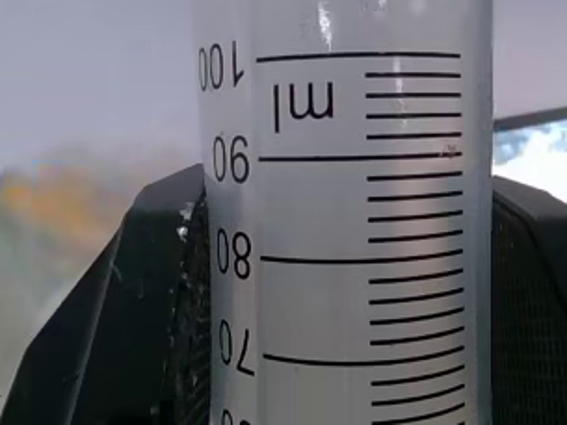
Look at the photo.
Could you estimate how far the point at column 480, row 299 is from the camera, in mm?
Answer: The camera is 86 mm from the point at column 480, row 299.
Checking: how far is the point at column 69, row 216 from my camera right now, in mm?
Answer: Depth: 488 mm.
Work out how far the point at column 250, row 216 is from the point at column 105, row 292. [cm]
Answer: Straight line: 1.9 cm.
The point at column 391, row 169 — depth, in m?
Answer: Roughly 0.078 m from the viewpoint.
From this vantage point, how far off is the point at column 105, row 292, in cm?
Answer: The camera is 7.3 cm from the point at column 105, row 292.
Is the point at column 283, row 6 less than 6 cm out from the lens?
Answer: no
